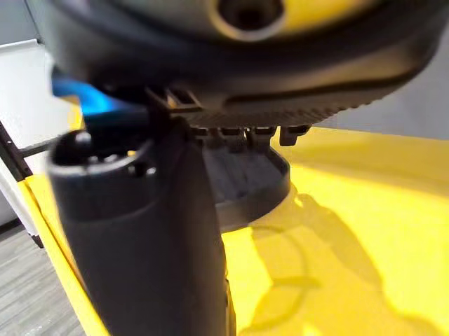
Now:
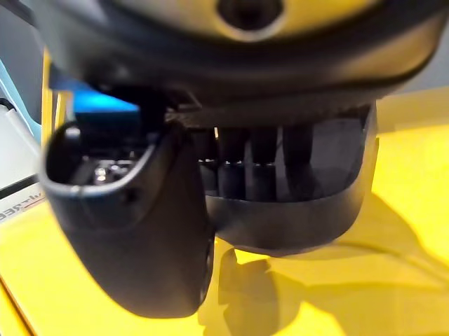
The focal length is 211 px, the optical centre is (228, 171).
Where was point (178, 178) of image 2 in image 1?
on the gripper
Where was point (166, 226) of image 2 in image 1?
on the gripper
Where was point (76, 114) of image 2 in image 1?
on the gripper
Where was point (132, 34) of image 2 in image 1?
on the gripper
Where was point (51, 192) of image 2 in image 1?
on the gripper
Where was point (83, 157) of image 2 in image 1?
on the gripper
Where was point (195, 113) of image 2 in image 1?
on the gripper
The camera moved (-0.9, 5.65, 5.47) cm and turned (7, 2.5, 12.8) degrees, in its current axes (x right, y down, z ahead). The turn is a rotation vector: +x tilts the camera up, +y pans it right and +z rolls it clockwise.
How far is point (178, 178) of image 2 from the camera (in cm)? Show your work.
Same point in image 1: it moves with the camera, so can't triangulate
Depth ≈ 5.8 cm
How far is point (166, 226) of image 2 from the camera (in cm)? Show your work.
Same point in image 1: it moves with the camera, so can't triangulate
Depth ≈ 5.4 cm
